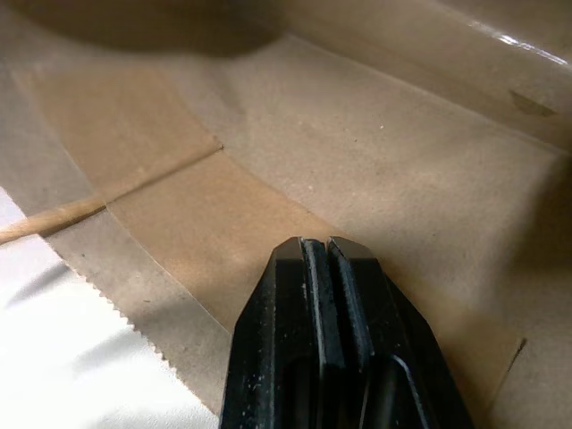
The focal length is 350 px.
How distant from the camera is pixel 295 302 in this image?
0.066 metres

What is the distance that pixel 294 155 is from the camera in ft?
0.425

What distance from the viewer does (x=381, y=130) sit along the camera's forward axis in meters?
0.131

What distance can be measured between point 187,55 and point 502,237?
0.457 ft

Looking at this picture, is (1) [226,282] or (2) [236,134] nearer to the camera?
(1) [226,282]

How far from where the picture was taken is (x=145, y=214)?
0.111 metres

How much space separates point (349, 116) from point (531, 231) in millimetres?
72

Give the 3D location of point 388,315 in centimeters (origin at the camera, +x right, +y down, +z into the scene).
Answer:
(1.9, 1.8, 6.4)

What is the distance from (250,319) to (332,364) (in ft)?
0.056

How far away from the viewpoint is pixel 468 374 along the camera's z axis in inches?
3.12

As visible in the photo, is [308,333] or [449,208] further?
[449,208]

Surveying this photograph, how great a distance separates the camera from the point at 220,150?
13.4cm

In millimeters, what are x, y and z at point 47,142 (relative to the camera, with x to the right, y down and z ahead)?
(-79, -25, 119)

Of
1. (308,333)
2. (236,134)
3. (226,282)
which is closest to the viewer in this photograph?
(308,333)

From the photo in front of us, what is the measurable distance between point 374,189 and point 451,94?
0.051 m

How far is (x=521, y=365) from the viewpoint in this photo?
0.081 metres

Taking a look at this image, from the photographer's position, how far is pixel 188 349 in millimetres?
85

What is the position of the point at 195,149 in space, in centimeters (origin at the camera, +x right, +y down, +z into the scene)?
(-3.2, -2.4, 13.0)

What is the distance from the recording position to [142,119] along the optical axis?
132 millimetres

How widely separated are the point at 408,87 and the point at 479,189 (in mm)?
52

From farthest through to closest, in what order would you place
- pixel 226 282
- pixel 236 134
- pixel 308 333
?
pixel 236 134 > pixel 226 282 > pixel 308 333

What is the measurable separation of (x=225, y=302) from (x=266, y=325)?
0.031 metres

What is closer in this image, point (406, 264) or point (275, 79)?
point (406, 264)
